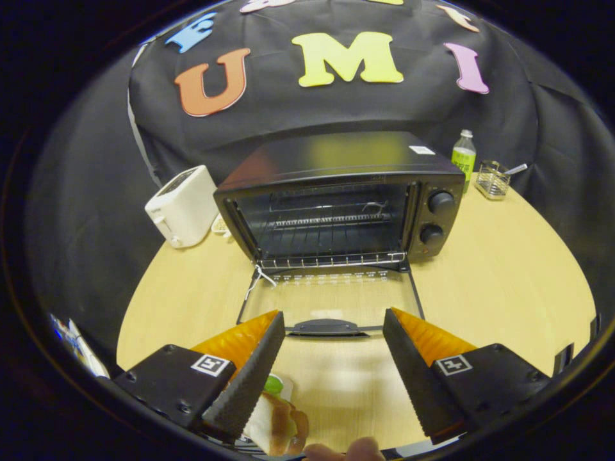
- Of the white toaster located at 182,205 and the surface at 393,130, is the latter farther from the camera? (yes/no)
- Yes
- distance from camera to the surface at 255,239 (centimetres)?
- Somewhere near 33.2 centimetres.
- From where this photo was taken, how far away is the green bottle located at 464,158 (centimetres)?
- It's roughly 35.7 centimetres from the lens.
